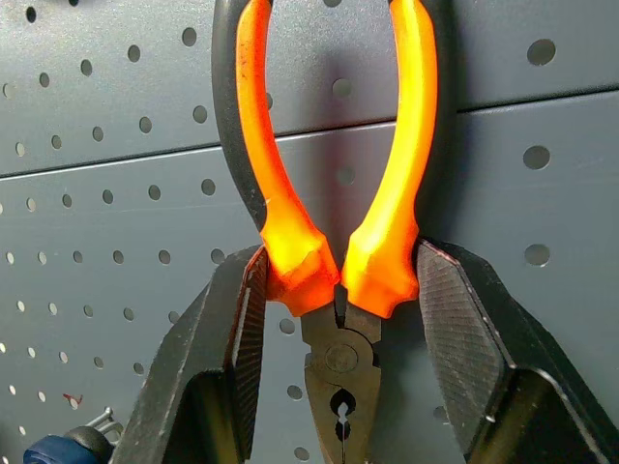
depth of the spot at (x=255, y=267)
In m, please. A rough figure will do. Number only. 0.08
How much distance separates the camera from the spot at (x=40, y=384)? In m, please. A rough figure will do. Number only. 0.20
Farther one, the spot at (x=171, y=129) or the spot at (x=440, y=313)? spot at (x=171, y=129)
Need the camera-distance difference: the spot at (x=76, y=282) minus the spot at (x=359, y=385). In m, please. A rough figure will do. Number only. 0.06
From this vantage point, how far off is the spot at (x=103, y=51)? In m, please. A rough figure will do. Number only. 0.14
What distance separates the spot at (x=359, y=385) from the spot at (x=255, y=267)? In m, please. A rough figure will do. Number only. 0.05
